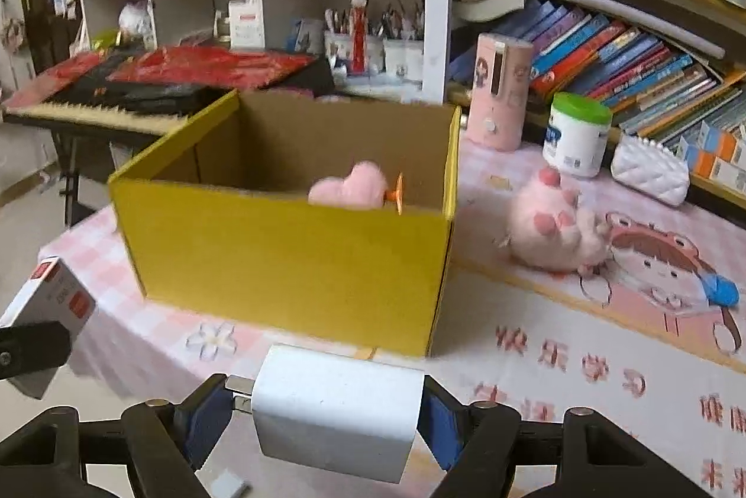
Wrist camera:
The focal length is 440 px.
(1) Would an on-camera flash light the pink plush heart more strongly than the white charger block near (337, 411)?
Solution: no
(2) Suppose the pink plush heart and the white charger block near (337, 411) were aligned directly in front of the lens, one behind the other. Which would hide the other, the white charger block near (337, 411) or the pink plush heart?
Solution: the white charger block
